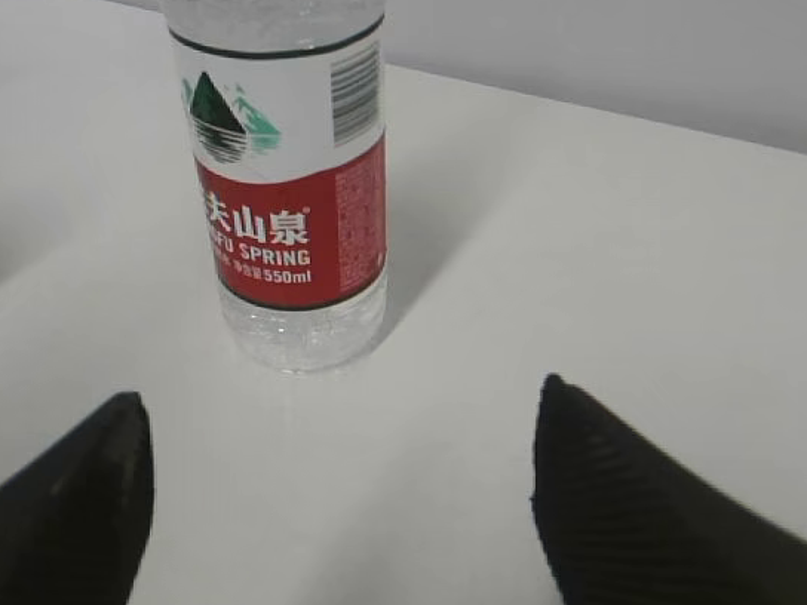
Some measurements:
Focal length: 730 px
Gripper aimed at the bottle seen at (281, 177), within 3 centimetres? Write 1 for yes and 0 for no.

1

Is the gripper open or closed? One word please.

Open

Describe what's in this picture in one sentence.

A clear plastic water bottle with a red and white label stands on a white surface, with two dark, blurry gripper fingers at the bottom of the view.

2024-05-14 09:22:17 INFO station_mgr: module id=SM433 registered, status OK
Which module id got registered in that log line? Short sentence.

The registered module id is SM433.

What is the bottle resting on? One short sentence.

The bottle is standing on a white surface.

